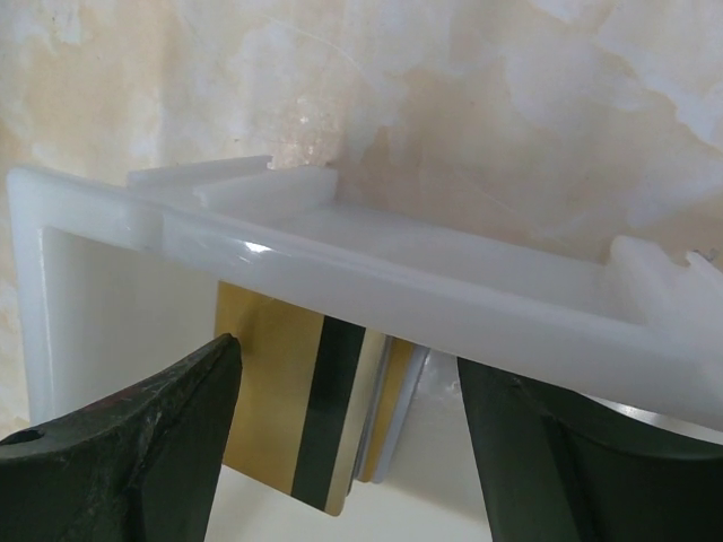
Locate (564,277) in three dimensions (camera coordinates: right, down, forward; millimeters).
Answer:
(53, 2, 128)

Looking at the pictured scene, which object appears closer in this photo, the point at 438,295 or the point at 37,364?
the point at 438,295

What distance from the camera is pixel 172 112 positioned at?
6.64 inches

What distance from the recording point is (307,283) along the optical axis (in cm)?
8.1

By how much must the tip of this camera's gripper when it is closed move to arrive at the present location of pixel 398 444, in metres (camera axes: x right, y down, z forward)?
(0.016, 0.041, 0.025)

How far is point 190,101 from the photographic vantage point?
165mm

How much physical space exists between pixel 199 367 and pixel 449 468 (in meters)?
0.100

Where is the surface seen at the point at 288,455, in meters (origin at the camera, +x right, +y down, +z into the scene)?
(-0.024, 0.060, 0.157)

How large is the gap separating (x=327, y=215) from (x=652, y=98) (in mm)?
90

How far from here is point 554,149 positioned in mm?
131

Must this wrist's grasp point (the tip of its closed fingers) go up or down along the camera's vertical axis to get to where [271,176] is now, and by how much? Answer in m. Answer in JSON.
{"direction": "up", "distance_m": 0.047}

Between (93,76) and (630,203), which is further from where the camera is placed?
(93,76)

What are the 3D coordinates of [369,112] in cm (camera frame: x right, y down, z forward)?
(0.2, -4.7, 14.5)

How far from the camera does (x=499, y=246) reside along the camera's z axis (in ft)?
0.459

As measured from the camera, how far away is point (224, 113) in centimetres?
16.2

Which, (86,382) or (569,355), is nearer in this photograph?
(569,355)

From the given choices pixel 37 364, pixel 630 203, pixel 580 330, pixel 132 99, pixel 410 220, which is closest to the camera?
pixel 580 330

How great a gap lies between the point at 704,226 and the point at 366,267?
0.324 feet

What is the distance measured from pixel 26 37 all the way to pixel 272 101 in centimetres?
10.6

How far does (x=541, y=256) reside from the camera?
0.447ft

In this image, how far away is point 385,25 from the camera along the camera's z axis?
0.137m

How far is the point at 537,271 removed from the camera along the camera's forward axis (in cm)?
12.9

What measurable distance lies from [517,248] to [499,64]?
50mm

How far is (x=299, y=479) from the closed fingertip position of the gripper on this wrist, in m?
0.050

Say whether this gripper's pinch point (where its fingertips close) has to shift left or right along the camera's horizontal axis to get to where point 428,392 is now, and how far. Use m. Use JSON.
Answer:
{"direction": "right", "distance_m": 0.026}

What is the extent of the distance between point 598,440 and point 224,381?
9.5cm

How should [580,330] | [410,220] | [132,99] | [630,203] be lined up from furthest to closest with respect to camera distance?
[132,99], [410,220], [630,203], [580,330]
